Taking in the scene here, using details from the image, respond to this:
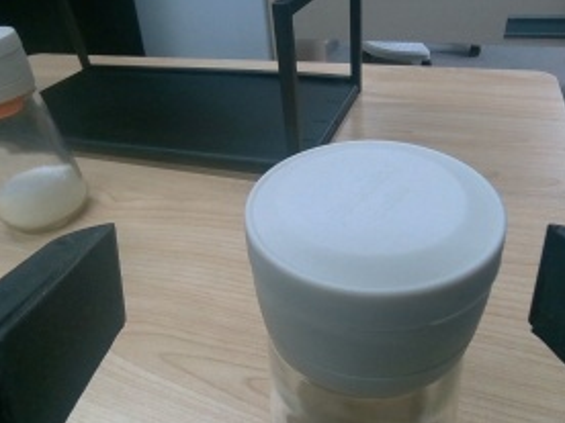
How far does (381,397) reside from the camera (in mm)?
106

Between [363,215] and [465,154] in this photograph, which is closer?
[363,215]

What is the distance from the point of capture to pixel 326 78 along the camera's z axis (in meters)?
0.543

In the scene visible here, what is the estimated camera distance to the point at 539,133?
415 mm

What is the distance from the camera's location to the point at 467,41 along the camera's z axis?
4.890 ft

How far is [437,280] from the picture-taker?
85 millimetres

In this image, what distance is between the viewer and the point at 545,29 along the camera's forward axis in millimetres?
1375

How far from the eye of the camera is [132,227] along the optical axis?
0.346 m

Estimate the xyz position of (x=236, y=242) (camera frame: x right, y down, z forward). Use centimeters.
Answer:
(-3.3, 2.2, 31.6)

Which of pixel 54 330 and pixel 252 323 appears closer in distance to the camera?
pixel 54 330

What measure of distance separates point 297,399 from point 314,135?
1.097 feet

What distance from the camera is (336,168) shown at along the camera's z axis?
116 millimetres

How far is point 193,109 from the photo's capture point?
1.652 feet

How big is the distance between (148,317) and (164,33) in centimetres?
179.3

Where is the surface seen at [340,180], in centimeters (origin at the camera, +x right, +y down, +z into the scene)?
(1.5, -0.8, 11.2)

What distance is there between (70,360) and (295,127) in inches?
11.05

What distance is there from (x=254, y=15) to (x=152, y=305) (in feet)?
5.245

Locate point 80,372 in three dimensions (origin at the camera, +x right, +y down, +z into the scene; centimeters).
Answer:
(-3.5, 2.8, 7.7)

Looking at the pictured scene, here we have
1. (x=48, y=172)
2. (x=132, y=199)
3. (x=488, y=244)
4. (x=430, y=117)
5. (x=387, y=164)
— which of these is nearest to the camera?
(x=488, y=244)

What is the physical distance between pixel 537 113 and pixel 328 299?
0.454 metres

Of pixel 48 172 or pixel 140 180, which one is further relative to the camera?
pixel 140 180

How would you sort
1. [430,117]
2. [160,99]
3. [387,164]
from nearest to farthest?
[387,164] < [430,117] < [160,99]

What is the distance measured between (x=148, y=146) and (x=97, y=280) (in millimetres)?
374
